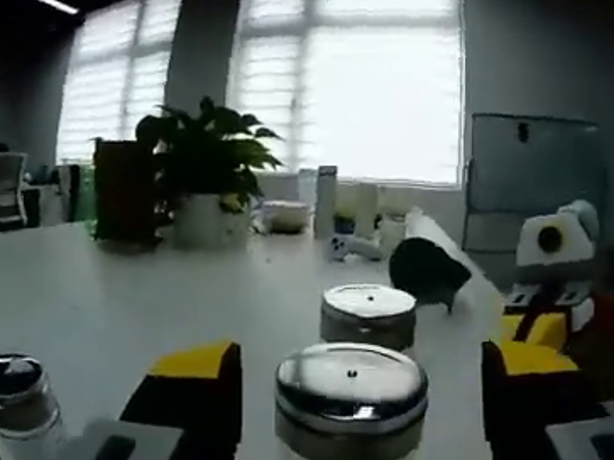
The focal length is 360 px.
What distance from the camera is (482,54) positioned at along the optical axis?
6.415 feet

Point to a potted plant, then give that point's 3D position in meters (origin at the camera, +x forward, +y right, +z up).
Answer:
(205, 168), at (0.846, -0.253, 0.146)

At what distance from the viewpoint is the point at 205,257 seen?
779 millimetres

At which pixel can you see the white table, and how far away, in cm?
(151,295), 51.4 cm

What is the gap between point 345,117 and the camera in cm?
236.7

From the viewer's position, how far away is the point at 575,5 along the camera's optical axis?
160.9cm

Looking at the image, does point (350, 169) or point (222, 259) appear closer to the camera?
point (222, 259)

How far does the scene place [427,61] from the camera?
2.14 m

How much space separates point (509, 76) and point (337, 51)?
48.64 inches

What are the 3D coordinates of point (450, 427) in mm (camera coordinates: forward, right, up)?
(239, 107, -163)

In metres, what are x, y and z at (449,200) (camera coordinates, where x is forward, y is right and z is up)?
(2.162, 0.912, 0.182)

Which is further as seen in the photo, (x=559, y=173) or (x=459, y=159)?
(x=459, y=159)

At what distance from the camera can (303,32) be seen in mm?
2373

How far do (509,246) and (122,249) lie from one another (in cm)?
201.1

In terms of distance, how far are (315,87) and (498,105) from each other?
1.29 m

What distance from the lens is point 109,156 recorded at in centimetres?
82.6

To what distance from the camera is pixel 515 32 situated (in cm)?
184.3

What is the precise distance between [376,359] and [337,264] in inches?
26.15

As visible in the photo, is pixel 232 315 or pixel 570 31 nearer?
pixel 232 315
